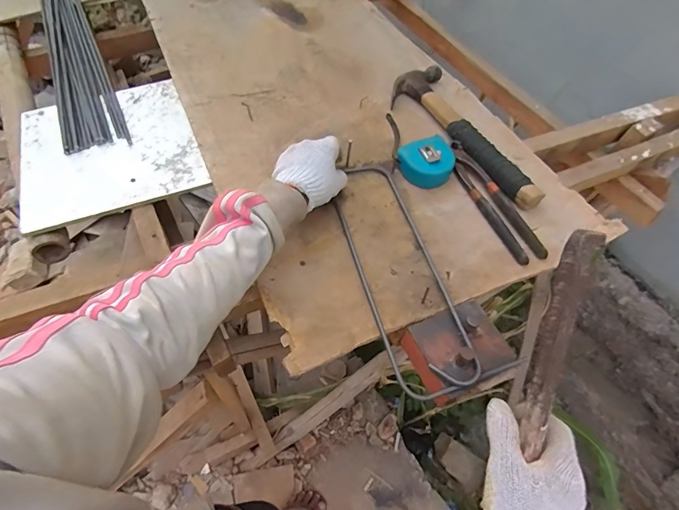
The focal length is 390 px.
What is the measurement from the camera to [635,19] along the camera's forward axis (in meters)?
0.98

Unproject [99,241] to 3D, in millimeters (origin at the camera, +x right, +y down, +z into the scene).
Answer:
(-979, -55, 1543)

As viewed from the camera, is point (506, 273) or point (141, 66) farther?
point (141, 66)

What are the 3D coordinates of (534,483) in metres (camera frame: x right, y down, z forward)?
(0.164, 0.193, 0.352)

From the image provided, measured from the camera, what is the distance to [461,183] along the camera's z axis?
2.035 ft

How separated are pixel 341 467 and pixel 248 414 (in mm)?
342

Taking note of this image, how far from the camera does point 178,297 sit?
0.38 m

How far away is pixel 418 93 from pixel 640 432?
131.8 cm

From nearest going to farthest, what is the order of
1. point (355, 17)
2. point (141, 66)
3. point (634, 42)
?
1. point (355, 17)
2. point (634, 42)
3. point (141, 66)

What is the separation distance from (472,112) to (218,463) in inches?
47.84

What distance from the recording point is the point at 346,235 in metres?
0.56

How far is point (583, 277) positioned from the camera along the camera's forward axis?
343mm

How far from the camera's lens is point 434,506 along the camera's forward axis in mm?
1241

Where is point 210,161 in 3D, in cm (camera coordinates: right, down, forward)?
(-20.6, -14.8, 60.9)

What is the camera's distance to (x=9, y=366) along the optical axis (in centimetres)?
23.8

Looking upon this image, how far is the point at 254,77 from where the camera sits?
71.1 centimetres

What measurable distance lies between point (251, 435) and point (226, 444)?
0.08m

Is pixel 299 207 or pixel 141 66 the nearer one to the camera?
pixel 299 207

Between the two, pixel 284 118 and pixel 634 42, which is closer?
pixel 284 118

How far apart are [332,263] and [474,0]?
4.129 feet

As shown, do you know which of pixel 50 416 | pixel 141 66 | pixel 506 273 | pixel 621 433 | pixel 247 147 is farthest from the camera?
pixel 141 66

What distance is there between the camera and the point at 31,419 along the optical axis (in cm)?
21.2

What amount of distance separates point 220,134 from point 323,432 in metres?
1.05
